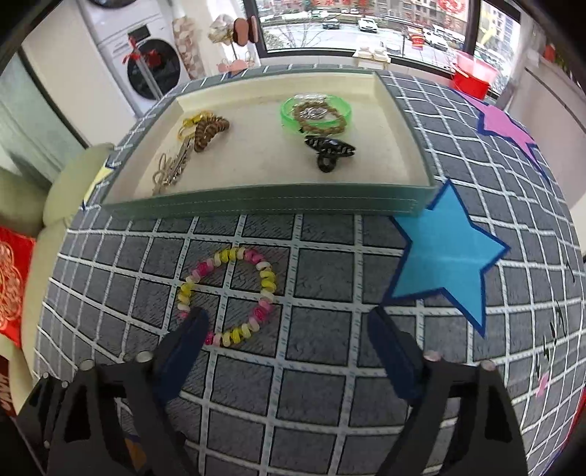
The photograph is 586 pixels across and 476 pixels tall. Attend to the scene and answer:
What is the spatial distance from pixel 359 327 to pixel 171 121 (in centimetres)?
33.9

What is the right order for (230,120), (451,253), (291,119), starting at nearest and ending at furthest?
(451,253), (291,119), (230,120)

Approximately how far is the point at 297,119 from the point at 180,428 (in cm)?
27.0

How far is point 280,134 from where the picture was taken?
8.01 inches

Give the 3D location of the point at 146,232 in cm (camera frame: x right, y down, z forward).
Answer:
(-13.1, -1.6, 18.1)

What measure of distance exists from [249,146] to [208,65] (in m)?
1.885

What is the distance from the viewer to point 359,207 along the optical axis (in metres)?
0.148

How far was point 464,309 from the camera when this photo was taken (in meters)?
0.116

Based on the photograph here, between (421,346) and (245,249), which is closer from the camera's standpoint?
(421,346)

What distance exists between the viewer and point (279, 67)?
297mm

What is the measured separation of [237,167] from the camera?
0.627 ft

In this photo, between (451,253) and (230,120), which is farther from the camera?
(230,120)

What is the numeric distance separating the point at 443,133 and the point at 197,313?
0.293m

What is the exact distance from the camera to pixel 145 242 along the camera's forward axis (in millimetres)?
176

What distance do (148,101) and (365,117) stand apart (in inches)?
59.57

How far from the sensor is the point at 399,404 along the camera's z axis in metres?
0.099

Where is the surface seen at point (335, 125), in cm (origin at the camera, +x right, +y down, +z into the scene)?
(4.5, -11.7, 18.5)

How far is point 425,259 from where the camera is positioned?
0.445 feet

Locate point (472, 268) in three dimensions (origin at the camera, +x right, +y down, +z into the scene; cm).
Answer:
(13.8, 1.4, 12.6)

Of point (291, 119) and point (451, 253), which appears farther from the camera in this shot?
point (291, 119)

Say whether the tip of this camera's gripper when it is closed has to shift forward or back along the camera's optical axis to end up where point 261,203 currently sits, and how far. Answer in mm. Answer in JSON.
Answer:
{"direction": "forward", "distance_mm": 24}

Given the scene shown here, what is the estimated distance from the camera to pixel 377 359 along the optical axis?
0.115m

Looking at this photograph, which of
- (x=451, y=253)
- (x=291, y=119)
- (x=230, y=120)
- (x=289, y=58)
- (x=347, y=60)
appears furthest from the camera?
(x=289, y=58)

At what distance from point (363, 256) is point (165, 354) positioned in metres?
0.126

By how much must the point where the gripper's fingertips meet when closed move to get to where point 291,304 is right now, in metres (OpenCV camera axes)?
(0.002, -0.003, 0.008)

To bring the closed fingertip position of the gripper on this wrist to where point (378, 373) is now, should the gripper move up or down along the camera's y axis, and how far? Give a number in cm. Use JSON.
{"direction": "down", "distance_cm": 3.6}

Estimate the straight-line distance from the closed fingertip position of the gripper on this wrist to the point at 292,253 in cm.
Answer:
4.1
